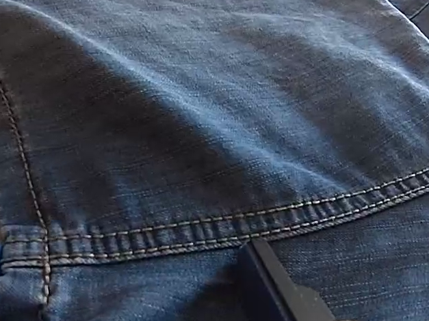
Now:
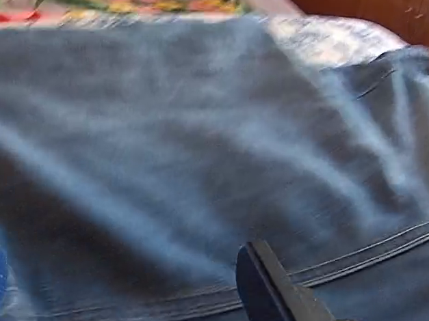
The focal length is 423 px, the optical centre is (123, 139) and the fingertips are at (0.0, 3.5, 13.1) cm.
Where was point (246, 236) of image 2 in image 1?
[337, 141]
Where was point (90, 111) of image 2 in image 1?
[144, 7]
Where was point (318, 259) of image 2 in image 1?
[412, 168]
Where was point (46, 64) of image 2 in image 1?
out of view
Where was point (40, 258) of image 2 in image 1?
[101, 161]
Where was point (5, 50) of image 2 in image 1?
out of view
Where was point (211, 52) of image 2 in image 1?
out of view
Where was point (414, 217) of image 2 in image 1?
out of view
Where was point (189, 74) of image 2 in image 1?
out of view
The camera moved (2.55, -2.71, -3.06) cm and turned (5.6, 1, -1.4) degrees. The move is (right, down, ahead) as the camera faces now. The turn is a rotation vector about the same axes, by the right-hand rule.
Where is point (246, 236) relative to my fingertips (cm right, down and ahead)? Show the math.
In image 1: (337, 141)
Lens distortion: too large to triangulate
Depth ≈ 17.9 cm
Right of the camera ≈ 5.5 cm
Down from the camera ≈ 4.3 cm
Offset = (right, down, depth) - fingertips = (5.5, 4.3, 17.9) - (0.0, 3.5, 13.1) = (5.5, 0.8, 4.8) cm
Between the fingers? no
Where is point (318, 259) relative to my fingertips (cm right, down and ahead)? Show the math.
In image 1: (412, 168)
Lens distortion: too large to triangulate
Depth ≈ 16.5 cm
Right of the camera ≈ 8.5 cm
Down from the camera ≈ 5.3 cm
Offset = (right, down, depth) - fingertips = (8.5, 5.3, 16.5) - (0.0, 3.5, 13.1) = (8.5, 1.8, 3.4) cm
Between the fingers? no
